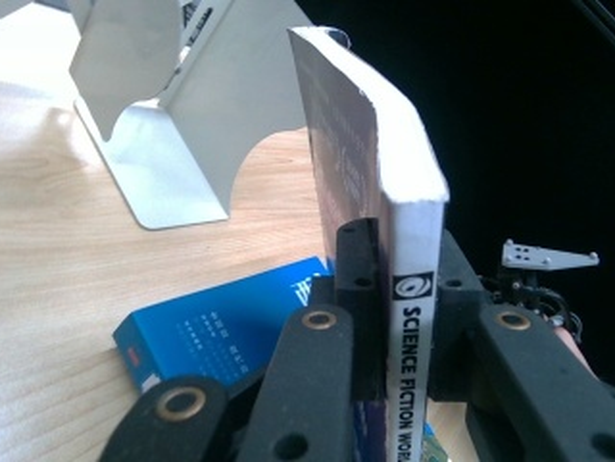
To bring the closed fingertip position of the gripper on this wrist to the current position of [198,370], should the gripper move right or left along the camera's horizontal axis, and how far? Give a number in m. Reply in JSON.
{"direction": "left", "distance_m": 0.080}

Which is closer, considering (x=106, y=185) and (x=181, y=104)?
(x=106, y=185)

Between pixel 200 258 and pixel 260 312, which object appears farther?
pixel 200 258

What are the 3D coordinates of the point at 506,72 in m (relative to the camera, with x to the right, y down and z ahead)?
(0.556, -0.444, 1.111)

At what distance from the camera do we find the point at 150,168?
365 mm

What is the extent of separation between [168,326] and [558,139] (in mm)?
1136

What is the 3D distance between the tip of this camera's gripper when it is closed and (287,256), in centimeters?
30.4

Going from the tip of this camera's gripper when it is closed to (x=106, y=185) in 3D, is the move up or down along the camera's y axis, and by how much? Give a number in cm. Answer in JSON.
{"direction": "up", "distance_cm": 4.1}

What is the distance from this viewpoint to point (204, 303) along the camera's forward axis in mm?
265

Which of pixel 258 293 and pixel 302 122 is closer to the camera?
pixel 258 293

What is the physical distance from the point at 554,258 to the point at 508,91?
0.908 meters

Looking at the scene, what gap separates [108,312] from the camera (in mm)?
271

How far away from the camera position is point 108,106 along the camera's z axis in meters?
0.320

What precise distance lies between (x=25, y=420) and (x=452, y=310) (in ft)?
0.750

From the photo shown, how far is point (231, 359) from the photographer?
25.2cm

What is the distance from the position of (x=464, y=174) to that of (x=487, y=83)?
265 mm

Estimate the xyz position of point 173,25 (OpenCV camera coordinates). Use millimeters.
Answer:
(-81, -125, 261)

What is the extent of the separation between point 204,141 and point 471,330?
0.359 m

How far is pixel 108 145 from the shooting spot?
0.350 meters

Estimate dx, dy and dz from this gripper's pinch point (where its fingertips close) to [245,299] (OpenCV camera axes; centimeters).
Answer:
(-6.2, 4.0, 17.5)

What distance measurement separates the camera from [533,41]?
41.55 inches

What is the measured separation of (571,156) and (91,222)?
1129 millimetres

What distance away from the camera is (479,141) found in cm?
118.2

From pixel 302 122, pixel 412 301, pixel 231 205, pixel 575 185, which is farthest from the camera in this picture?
pixel 575 185

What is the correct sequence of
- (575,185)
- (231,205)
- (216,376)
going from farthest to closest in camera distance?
(575,185) → (231,205) → (216,376)

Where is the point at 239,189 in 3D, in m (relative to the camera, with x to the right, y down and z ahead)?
(-0.067, -0.042, 0.426)

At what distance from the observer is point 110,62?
1.016ft
